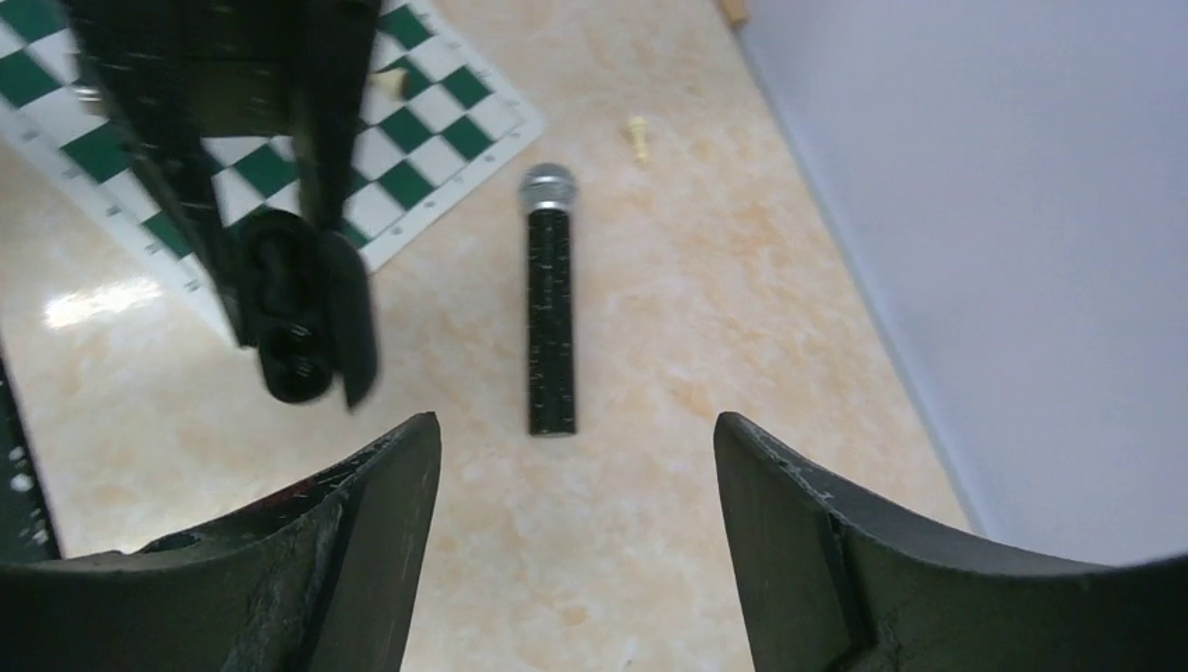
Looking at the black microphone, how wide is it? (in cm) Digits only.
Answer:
3.6
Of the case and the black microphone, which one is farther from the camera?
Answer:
black microphone
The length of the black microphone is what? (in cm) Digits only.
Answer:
22.5
